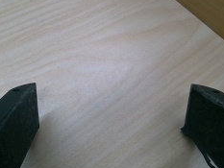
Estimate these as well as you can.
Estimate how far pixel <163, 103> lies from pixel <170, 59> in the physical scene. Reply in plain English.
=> The straight-line distance between pixel <170, 59> and pixel <163, 103> is 30 millimeters.
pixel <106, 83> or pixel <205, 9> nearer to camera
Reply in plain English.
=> Of pixel <106, 83> and pixel <205, 9>, the camera is closer to pixel <106, 83>.
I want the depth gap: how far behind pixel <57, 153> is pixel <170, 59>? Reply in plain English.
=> Relative to pixel <57, 153>, pixel <170, 59> is further back by 32 millimeters.
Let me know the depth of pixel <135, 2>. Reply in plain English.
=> The estimated depth of pixel <135, 2> from the camera is 149 millimeters.
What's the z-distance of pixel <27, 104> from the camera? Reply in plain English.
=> In this image, the depth of pixel <27, 104> is roughly 78 millimeters.
